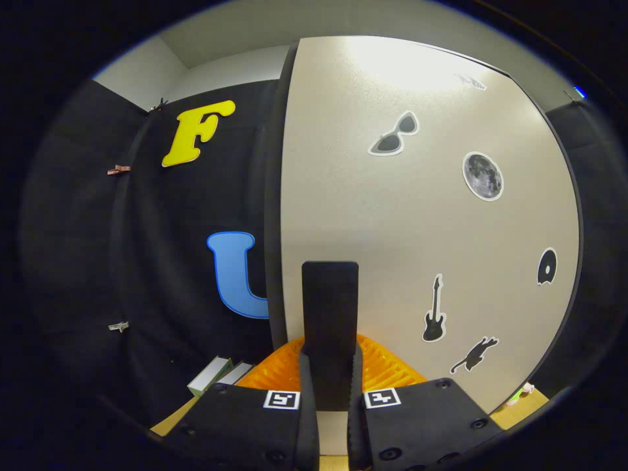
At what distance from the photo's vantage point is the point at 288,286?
14.1cm

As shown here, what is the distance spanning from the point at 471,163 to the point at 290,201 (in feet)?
0.48

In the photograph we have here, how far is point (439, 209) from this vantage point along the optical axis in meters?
0.13

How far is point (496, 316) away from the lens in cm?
12.3

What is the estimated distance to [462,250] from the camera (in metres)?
0.13

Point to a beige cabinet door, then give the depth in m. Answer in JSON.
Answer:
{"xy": [431, 222], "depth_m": 0.133}

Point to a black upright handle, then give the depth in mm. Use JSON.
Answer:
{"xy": [330, 301], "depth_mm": 106}

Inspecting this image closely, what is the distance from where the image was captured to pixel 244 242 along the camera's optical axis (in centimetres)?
61.3

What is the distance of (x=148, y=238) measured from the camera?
24.11 inches

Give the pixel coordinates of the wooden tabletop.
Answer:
[173, 422]

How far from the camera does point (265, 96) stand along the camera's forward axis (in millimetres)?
641

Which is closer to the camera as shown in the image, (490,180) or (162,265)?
(490,180)

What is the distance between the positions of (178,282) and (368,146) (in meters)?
0.74

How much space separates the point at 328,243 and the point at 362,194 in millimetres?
43

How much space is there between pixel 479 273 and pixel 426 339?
7.4 centimetres

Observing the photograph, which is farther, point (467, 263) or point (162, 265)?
point (162, 265)

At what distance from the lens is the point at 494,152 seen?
0.12 meters

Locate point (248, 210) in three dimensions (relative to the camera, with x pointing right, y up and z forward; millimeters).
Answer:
(-196, 87, 622)

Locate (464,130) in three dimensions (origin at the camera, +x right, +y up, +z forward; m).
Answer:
(0.126, 0.107, 0.128)
